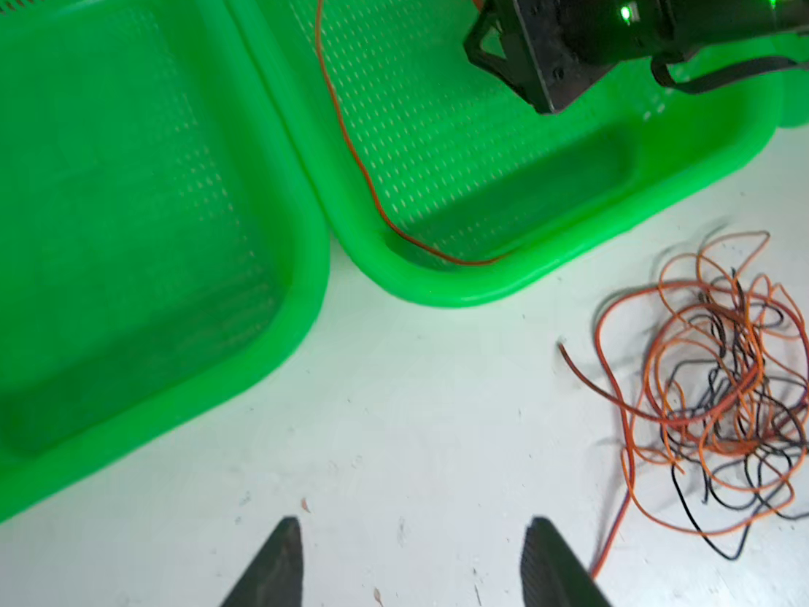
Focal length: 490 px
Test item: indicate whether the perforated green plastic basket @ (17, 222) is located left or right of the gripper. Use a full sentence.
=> To reach the perforated green plastic basket @ (17, 222), the hand has to go left.
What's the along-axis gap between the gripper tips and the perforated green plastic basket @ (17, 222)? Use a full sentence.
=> Ignoring sideways offset, the perforated green plastic basket @ (17, 222) is ahead of the fingertips along the gripper's pointing direction by 253 millimeters.
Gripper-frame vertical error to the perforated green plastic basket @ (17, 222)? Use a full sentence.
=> The up/down move of the end effector in its own frame that lines it up with the perforated green plastic basket @ (17, 222) is 34 millimeters down.
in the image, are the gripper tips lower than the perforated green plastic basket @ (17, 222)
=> Yes.
